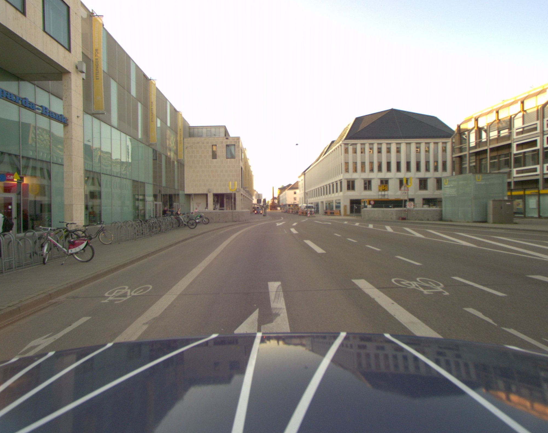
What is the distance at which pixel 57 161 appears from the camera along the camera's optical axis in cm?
1566

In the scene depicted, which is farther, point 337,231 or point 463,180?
point 463,180

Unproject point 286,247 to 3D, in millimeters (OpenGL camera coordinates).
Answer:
(429, -1200, -9891)

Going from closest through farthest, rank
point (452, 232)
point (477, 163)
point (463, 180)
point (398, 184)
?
point (452, 232), point (463, 180), point (477, 163), point (398, 184)

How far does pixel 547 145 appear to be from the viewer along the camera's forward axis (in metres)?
25.0

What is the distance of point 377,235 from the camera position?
12565 mm

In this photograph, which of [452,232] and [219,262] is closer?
[219,262]

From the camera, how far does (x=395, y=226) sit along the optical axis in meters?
18.7

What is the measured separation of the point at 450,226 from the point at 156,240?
19.8 m

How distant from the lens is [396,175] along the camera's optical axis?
146 ft

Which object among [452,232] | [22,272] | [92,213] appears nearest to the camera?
[22,272]

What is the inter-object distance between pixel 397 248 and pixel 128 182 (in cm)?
2507

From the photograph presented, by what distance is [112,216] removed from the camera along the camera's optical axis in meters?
21.8

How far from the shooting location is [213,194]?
142 ft

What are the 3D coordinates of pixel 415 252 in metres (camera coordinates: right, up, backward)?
(4.40, -1.12, -8.19)

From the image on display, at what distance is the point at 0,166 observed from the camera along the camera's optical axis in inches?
497

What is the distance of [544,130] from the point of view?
24.3 meters

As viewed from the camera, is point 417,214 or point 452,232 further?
point 417,214

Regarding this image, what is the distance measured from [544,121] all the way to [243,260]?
106 ft

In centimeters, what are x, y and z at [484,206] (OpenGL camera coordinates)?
(1709, 84, -2143)

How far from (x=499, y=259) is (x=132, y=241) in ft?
47.4

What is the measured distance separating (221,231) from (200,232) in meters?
1.98

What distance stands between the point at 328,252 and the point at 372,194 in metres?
39.1
